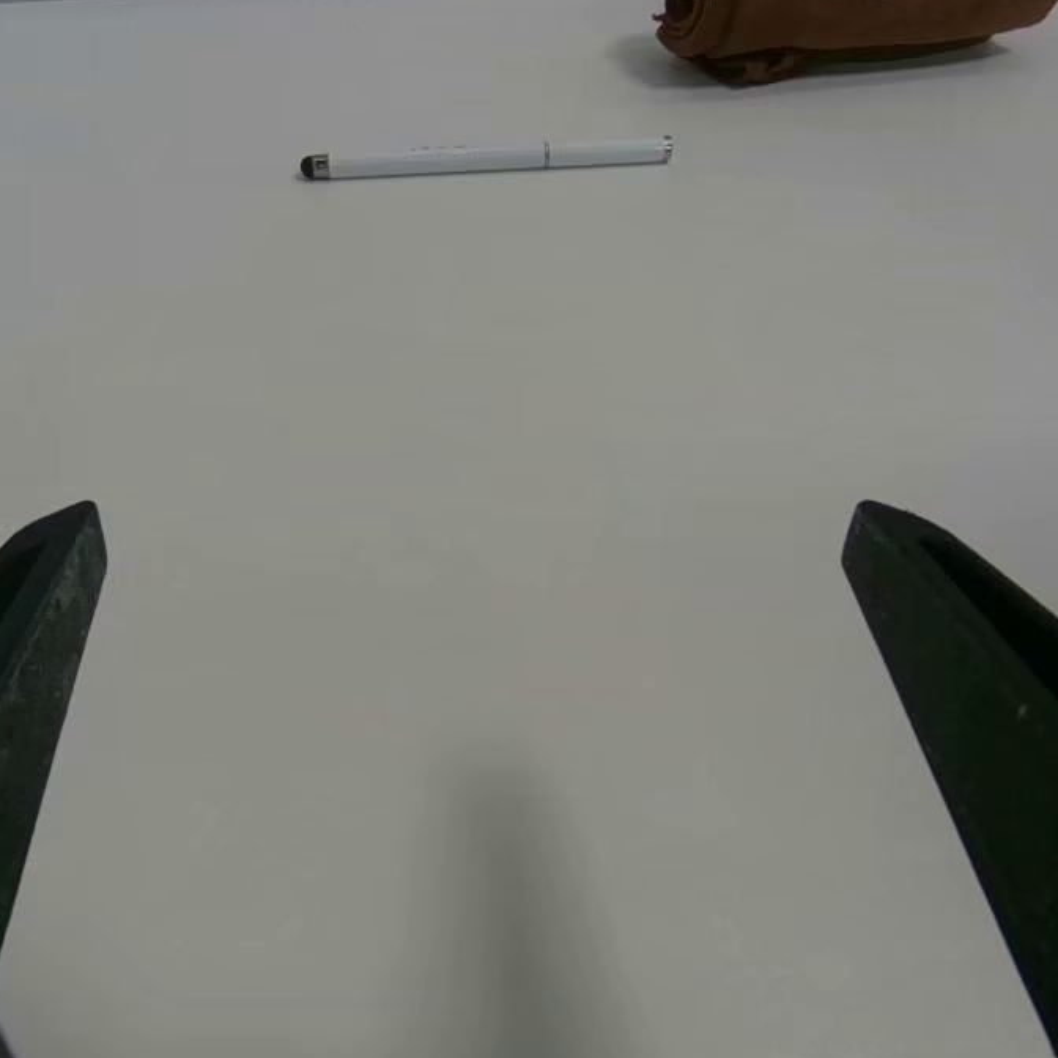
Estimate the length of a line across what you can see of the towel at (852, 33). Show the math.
Real span ≈ 14.2 cm
Endpoints: (658, 33), (995, 33)
Span in the image = 995 - 658 = 337 px
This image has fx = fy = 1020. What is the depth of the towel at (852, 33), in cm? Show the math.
Depth = focal length * real span / span in the image = 1020 * 14.2 / 337 = 43.0 cm
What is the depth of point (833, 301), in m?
0.315
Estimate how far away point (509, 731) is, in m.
0.212
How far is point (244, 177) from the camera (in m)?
0.398
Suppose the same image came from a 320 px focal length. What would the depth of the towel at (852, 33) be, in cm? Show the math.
Depth = focal length * real span / span in the image = 320 * 14.2 / 337 = 13.5 cm
